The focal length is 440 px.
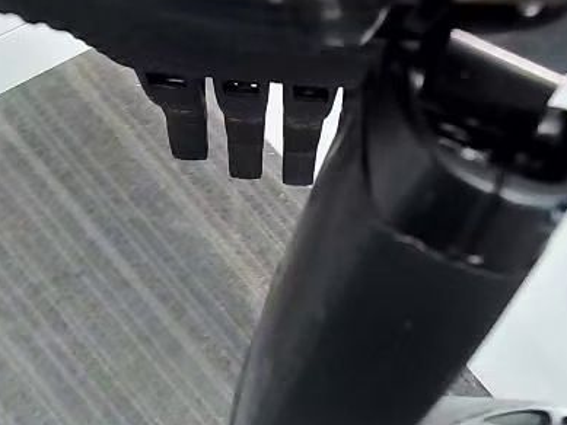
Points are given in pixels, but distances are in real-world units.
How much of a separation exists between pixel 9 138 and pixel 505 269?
2.359 feet

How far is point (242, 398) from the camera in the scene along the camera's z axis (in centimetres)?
10.1

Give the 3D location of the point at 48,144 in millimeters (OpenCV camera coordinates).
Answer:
(-329, -97, 646)

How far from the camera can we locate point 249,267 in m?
0.648

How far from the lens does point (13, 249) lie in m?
0.606

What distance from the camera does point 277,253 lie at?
26.00 inches

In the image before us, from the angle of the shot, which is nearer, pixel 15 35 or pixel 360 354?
pixel 360 354

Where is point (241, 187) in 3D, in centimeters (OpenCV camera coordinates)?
(-6.4, -4.0, 67.3)

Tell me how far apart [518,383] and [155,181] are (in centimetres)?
62.0

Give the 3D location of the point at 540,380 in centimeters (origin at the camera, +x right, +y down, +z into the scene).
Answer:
(35.1, 23.0, 59.6)

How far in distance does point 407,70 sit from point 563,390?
660 mm

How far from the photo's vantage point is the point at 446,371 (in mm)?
72

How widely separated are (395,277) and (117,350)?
23.71 inches

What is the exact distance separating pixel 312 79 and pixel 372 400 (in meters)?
0.059

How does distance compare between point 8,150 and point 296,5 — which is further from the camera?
point 8,150

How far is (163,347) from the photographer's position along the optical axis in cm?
60.5

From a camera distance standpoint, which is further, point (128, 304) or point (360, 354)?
point (128, 304)

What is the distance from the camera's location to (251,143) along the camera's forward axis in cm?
14.6

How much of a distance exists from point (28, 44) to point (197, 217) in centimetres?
35.8

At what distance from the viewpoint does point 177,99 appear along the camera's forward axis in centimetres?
11.2

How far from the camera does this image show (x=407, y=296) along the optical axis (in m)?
0.064
